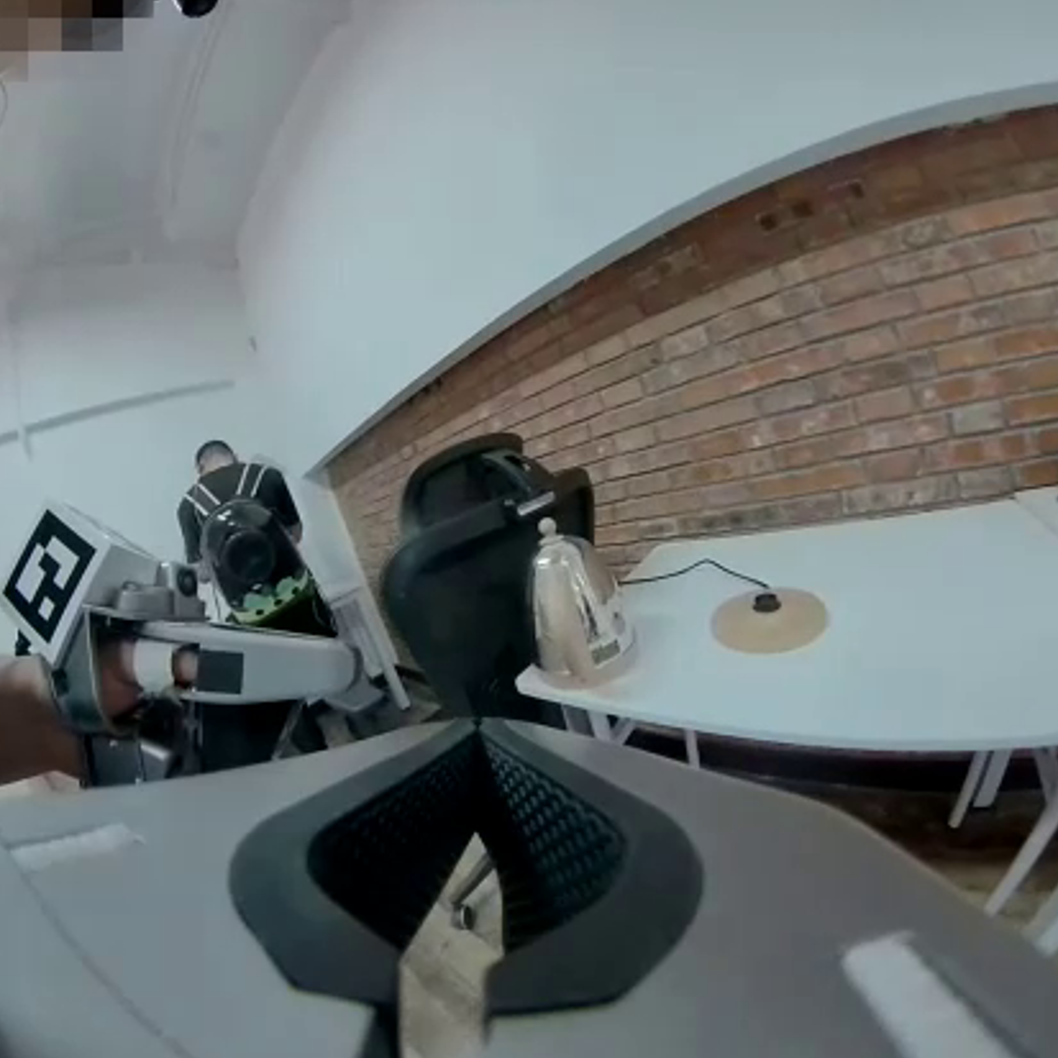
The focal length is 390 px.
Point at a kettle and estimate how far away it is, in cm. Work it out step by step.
Position in the image: (580, 621)
Opposite edges: (572, 538), (589, 683)
Size in pixels = √((589 - 572)² + (683 - 538)²) = 146 px
True size ≈ 19.8 cm
Distance from the camera = focal length · true size / size in pixels = 390 · 19.8 / 146 = 52.9 cm
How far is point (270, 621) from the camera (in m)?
1.219
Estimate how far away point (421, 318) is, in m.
1.133
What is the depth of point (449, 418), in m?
1.398
